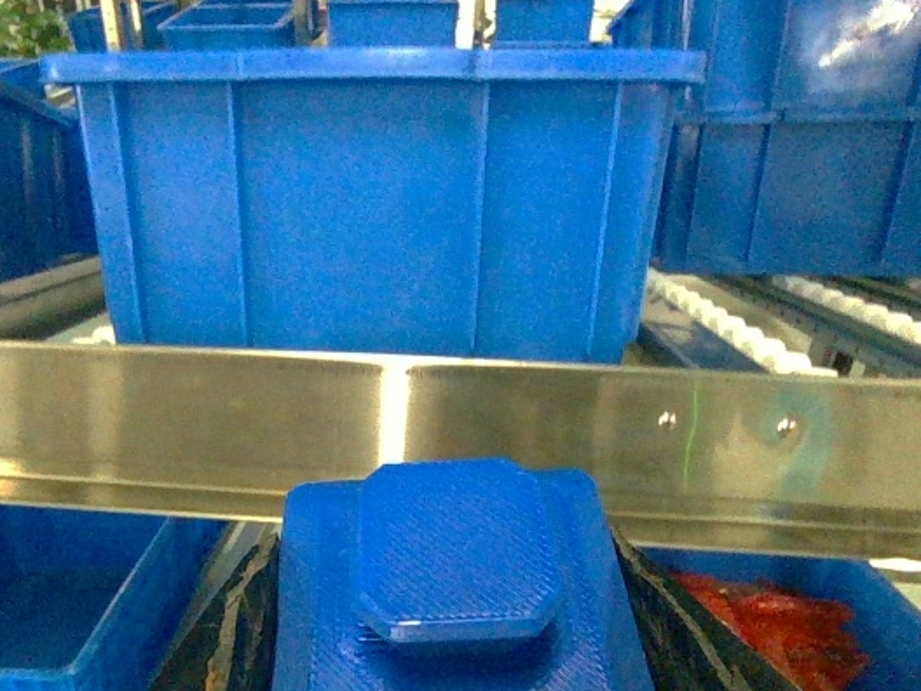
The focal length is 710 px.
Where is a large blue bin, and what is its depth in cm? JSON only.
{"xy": [384, 215], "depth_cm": 38.4}
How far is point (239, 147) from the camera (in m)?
0.381
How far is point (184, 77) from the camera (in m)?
0.369
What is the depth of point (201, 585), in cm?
106.3
